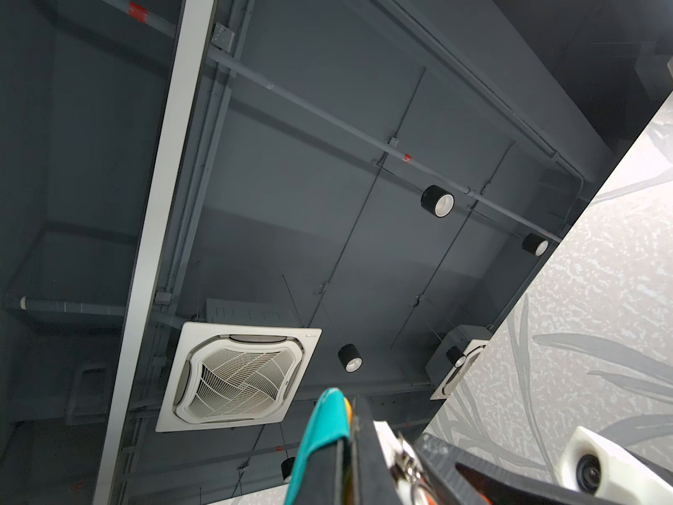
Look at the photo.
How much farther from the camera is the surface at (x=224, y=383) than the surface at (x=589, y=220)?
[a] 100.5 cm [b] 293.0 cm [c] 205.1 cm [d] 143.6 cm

d

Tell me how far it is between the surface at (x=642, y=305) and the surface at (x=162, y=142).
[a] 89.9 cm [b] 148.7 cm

b

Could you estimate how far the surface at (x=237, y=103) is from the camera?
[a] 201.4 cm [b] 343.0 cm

a

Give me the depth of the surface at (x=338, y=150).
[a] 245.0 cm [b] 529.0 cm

a

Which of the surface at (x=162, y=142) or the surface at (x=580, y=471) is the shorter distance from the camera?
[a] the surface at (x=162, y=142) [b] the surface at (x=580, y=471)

b

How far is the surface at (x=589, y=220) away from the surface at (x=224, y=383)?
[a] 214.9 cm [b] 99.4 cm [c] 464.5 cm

a

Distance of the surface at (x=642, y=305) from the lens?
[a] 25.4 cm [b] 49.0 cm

b

